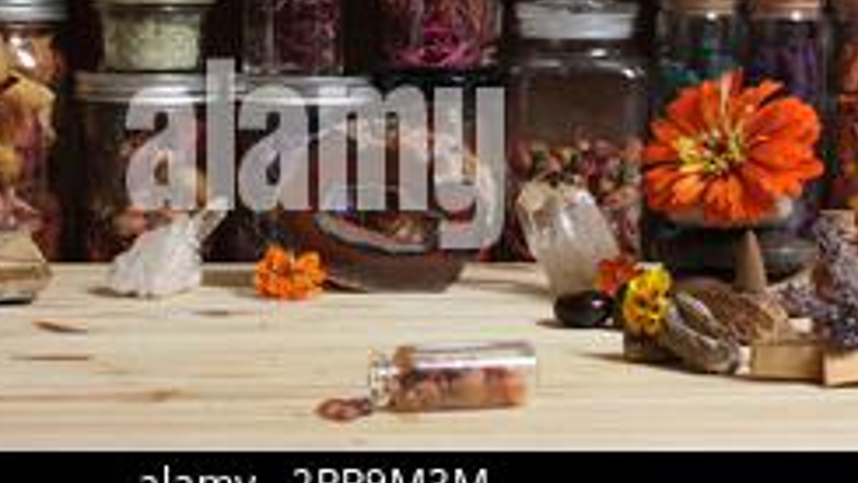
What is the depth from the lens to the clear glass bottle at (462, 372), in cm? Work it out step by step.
Edge pixels: (367, 380), (535, 373)
Physical span across the line of sight ≈ 8.4 cm
Apparent span = √((535 − 367)² + (380 − 373)²) = 168 px
Focal length ≈ 2520 px
Distance = focal length × physical span / apparent span = 2520 × 8.4 / 168 = 126.0 cm
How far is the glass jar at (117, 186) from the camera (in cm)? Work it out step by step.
Edge pixels: (103, 72), (103, 261)
Physical span across the line of sight ≈ 13.0 cm
Apparent span = 261 − 72 = 189 px
Distance = focal length × physical span / apparent span = 2520 × 13.0 / 189 = 173.3 cm
